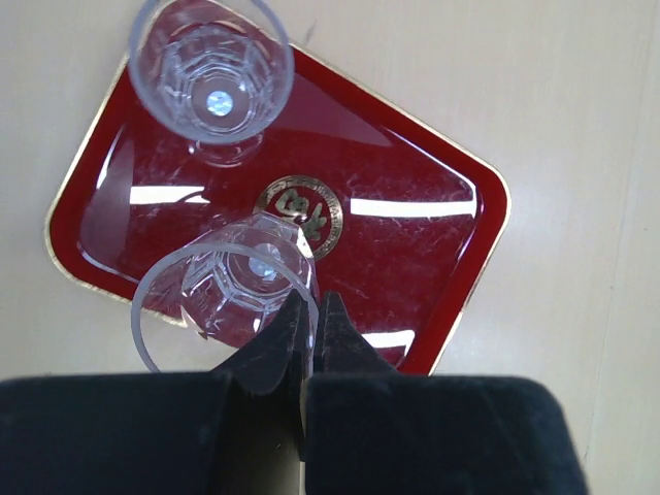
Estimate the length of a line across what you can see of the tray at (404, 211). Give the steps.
Physical size ≈ 23.9 cm
Edges: (95, 120), (466, 301)
Size in the image = sqrt((466 - 95)^2 + (301 - 120)^2) = 413 px
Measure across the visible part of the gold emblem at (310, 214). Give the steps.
Physical size ≈ 5.2 cm
Edges: (272, 183), (338, 236)
Size in the image = sqrt((338 - 272)^2 + (236 - 183)^2) = 85 px
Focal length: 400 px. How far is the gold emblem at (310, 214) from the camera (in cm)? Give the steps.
Distance = focal length * physical size / size in the image = 400 * 5.2 / 85 = 24.5 cm
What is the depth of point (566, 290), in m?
0.297
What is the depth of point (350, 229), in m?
0.254
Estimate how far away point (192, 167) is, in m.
0.229
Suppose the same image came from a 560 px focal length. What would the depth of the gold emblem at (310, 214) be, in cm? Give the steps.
Distance = focal length * physical size / size in the image = 560 * 5.2 / 85 = 34.3 cm
